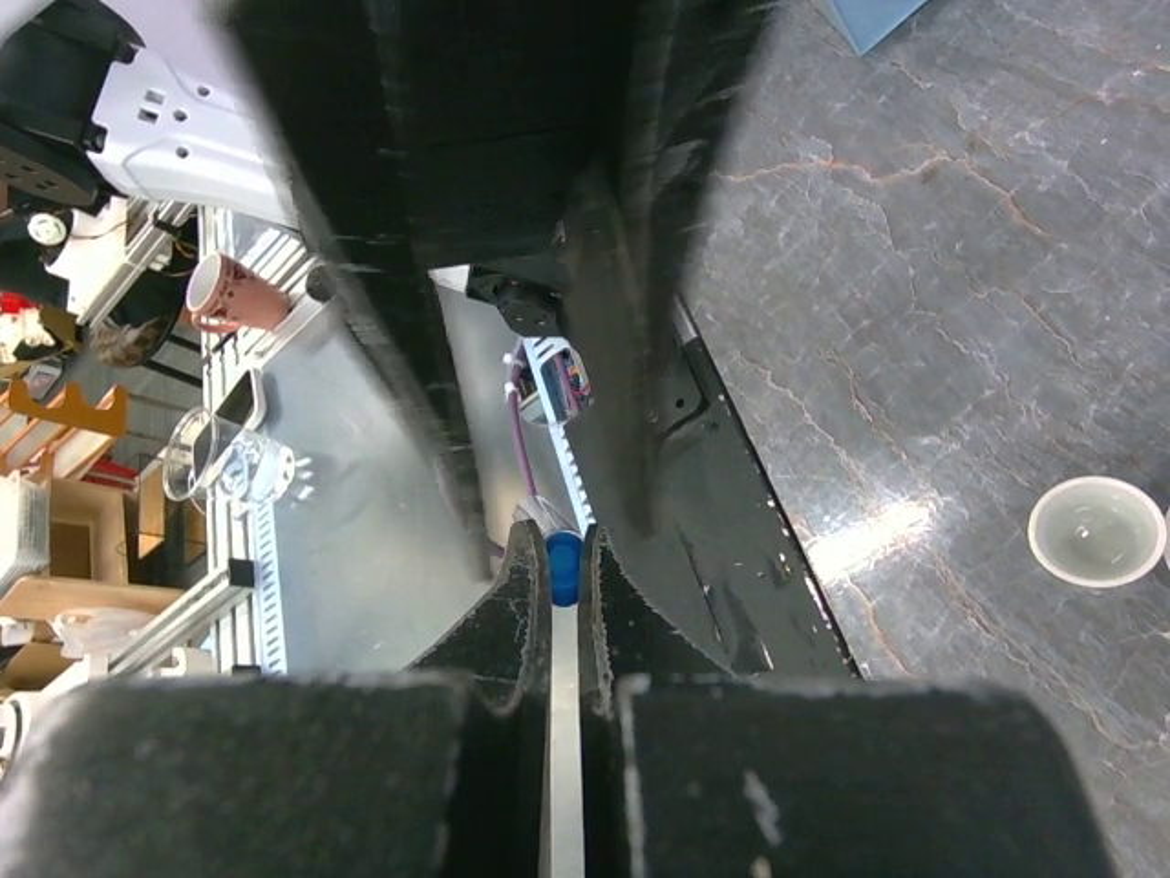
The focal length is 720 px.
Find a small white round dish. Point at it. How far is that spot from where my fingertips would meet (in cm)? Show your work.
Where the fingertips would meet: at (572, 540), depth ≈ 14.9 cm
Small white round dish: at (1097, 531), depth ≈ 29.7 cm
Forward = object depth - fingertip depth = 29.7 - 14.9 = 14.8 cm
Right of the fingertips ≈ 21.9 cm
Down from the fingertips ≈ 1.8 cm
Total distance = √(forward² + right² + down²) = √(14.8² + 21.9² + 1.8²) = 26.5 cm
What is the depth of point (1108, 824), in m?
0.289
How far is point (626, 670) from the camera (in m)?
0.076
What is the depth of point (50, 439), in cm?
220.0
